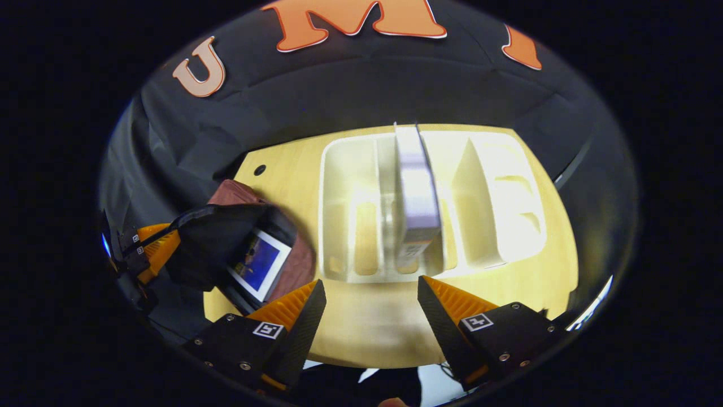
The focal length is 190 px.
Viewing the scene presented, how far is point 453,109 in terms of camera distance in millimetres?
447

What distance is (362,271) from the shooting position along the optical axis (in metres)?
0.36

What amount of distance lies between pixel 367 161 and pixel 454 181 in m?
0.20

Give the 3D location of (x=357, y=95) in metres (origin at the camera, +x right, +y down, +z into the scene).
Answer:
(-0.017, -0.355, 0.420)

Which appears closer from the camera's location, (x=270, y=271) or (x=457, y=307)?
(x=457, y=307)

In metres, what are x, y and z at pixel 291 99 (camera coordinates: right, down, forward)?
(-0.209, -0.361, 0.414)

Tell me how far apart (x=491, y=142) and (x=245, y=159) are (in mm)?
871

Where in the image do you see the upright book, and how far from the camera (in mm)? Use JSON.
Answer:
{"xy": [417, 192], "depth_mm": 158}

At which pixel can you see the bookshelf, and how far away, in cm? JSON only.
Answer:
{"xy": [351, 217], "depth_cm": 42.2}

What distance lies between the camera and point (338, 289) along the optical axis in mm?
347

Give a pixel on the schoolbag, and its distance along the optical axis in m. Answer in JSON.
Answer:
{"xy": [234, 194], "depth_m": 0.397}

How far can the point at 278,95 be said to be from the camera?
38.9 centimetres

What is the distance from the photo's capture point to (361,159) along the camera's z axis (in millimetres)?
322

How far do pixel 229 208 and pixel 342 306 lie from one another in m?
0.30

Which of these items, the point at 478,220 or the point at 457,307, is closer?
the point at 457,307

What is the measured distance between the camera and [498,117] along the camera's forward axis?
43.0cm

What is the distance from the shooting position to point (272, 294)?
317 mm

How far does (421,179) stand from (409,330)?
12.93 inches

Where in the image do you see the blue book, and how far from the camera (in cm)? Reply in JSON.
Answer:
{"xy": [260, 263], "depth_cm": 35.0}

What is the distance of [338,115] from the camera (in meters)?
0.50

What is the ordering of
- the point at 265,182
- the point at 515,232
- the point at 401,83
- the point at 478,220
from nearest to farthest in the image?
1. the point at 515,232
2. the point at 478,220
3. the point at 401,83
4. the point at 265,182

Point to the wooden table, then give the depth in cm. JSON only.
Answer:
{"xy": [373, 330], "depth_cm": 29.0}
